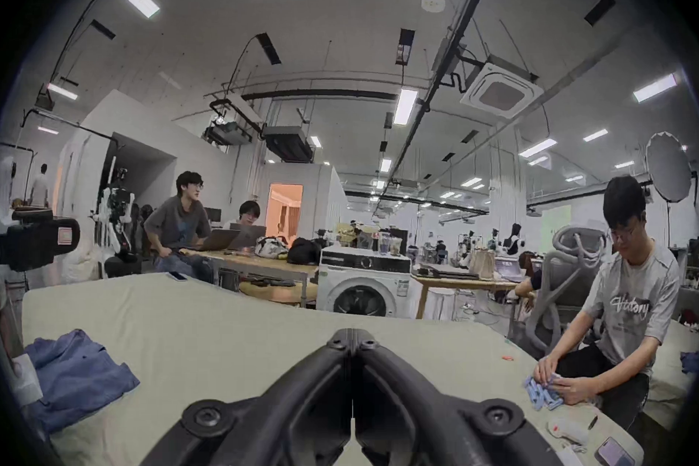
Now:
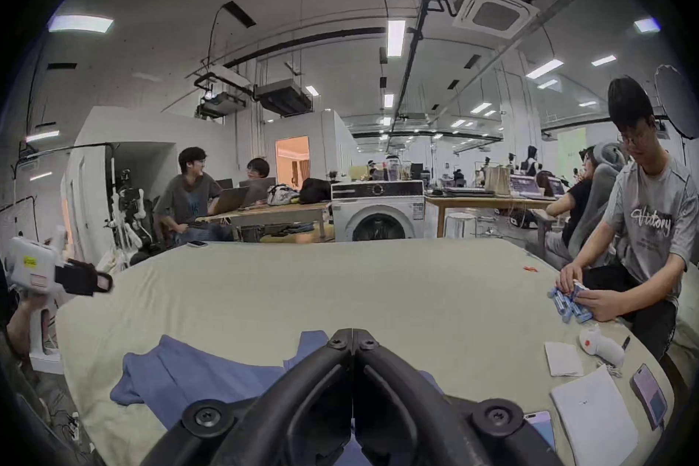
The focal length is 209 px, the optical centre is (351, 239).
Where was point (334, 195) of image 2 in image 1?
[322, 261]
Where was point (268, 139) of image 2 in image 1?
[264, 180]
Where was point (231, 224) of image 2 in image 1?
[214, 263]
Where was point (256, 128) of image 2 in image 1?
[256, 167]
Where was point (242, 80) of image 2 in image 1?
[254, 115]
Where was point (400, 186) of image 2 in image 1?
[388, 262]
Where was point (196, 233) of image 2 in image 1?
[178, 263]
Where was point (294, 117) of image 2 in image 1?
[294, 164]
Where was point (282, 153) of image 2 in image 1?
[275, 196]
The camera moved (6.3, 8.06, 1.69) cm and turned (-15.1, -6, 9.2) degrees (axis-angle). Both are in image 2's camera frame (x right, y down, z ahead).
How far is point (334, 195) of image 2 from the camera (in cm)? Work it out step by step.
In image 1: (322, 261)
Lens distortion: small
Without the rotation = (322, 261) rotated by (15.1, 6, -9.2) degrees = (343, 208)
Parallax in y = 208 - 195 = 13 px
Pixels from centre = 208 - 239 = -31 px
Depth = (focal length * move down - pixels from centre * move ahead) / parallax = (209 * 8.06 - (-31) * 1.69) / 13 = (1684.54 - (-52.39)) / 13 = 1736.93 / 13 = 133.6 cm
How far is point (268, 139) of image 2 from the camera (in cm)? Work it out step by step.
In image 1: (264, 180)
Lens distortion: too large to triangulate
Depth by eye: about 582.8 cm
